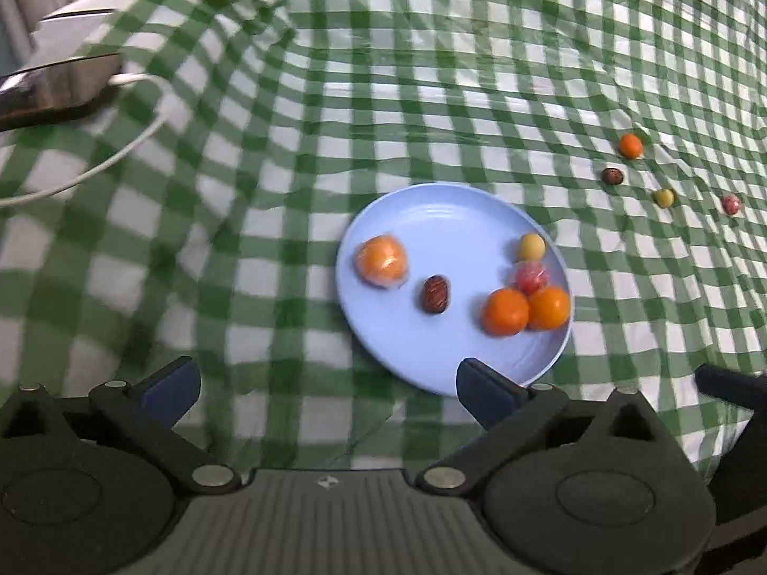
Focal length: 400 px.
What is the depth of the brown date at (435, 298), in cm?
30.8
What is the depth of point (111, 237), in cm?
20.7
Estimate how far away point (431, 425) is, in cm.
24.9
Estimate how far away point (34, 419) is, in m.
0.07
